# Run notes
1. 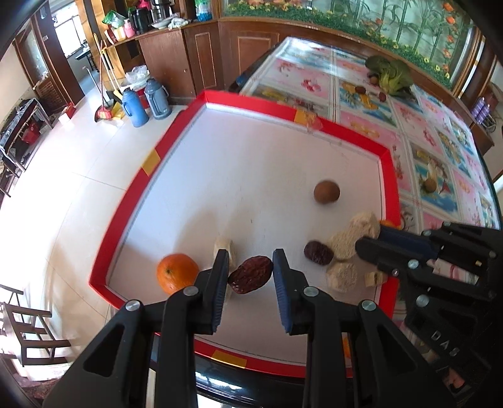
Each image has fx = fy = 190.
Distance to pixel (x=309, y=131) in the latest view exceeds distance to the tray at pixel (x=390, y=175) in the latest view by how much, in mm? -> 39mm.
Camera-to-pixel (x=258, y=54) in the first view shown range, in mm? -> 1011mm.
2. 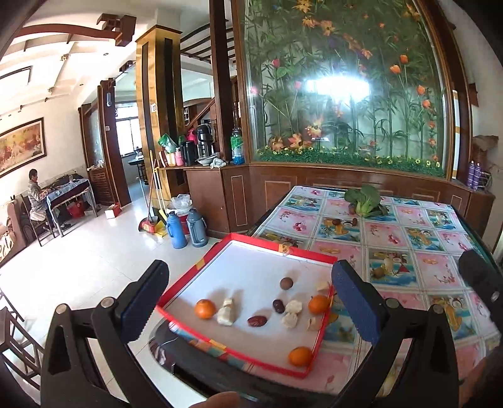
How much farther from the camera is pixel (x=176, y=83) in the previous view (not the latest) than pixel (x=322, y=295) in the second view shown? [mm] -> 931mm.
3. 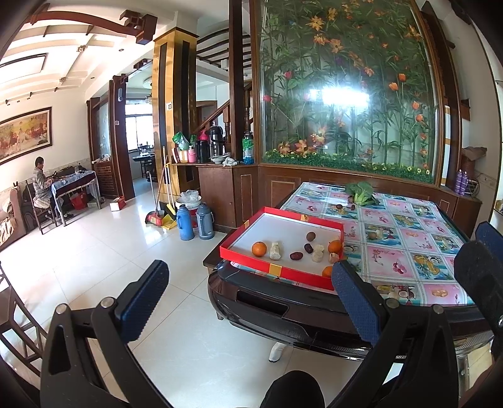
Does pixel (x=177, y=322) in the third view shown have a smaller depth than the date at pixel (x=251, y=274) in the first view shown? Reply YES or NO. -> NO.
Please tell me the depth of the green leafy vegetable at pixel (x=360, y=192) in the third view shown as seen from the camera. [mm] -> 711mm.
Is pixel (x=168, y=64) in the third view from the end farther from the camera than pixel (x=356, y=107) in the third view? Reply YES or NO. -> NO.
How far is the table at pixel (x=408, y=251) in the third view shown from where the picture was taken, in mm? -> 399mm.
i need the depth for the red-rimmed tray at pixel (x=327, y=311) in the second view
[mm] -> 254mm.
